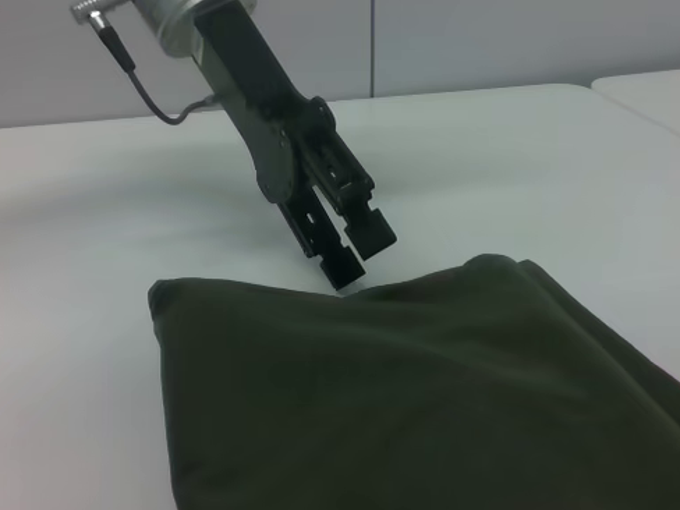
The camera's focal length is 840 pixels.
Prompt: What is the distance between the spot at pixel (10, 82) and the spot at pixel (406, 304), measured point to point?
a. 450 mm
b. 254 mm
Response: a

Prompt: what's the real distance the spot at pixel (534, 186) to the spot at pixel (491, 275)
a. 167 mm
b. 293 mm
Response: a

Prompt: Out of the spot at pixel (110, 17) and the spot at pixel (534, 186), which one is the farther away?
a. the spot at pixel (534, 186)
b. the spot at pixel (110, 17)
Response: b

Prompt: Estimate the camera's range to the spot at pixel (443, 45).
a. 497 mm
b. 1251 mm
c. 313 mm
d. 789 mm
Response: d

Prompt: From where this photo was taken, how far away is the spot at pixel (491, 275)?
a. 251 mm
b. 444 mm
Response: b

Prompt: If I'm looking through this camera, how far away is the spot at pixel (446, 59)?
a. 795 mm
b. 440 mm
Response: a

